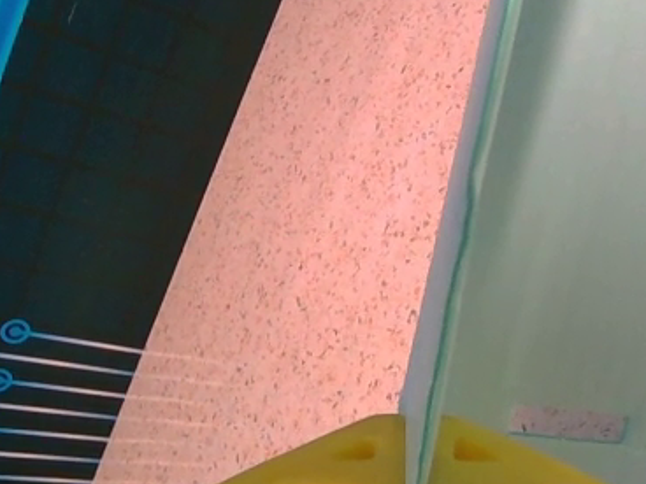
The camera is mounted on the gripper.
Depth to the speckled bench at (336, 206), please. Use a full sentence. Seen from the camera, the speckled bench at (336, 206) lies at a depth of 33.6 cm.
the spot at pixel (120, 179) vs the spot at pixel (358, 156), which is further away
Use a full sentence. Seen from the camera, of the spot at pixel (120, 179) and the spot at pixel (358, 156) the further one is the spot at pixel (120, 179).
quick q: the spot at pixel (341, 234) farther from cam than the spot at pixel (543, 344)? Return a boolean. True
